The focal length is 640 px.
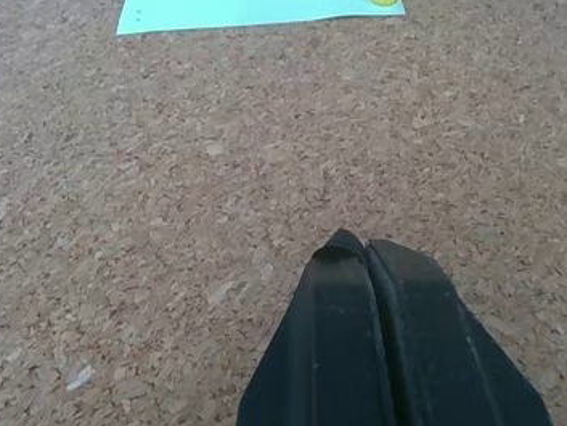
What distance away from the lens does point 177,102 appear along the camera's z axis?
14.5 centimetres

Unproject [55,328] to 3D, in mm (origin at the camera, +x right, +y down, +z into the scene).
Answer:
(-38, 19, 107)

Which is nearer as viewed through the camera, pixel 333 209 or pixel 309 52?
pixel 333 209

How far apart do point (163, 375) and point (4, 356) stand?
0.088ft

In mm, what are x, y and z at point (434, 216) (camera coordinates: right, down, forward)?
(28, 1, 117)

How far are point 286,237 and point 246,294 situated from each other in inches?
0.55

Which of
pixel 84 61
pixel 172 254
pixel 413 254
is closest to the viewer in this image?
pixel 413 254

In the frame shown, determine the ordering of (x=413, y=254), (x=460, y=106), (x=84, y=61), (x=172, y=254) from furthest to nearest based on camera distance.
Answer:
(x=84, y=61), (x=460, y=106), (x=172, y=254), (x=413, y=254)

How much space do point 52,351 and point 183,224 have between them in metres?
0.032

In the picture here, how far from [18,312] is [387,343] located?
0.224ft

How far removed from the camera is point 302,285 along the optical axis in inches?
3.34

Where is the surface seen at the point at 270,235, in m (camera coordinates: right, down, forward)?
(-0.002, 0.004, 0.116)

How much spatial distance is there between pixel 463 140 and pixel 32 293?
87mm

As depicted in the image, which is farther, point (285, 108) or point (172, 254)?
point (285, 108)

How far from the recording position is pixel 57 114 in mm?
145

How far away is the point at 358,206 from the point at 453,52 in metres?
0.055

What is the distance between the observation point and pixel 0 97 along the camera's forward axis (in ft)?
0.495

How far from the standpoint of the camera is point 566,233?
4.40 inches

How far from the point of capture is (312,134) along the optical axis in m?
0.134

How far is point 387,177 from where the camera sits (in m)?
0.124

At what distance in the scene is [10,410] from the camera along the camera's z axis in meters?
0.097

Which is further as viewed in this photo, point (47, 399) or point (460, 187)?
point (460, 187)

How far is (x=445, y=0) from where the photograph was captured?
16.5 centimetres
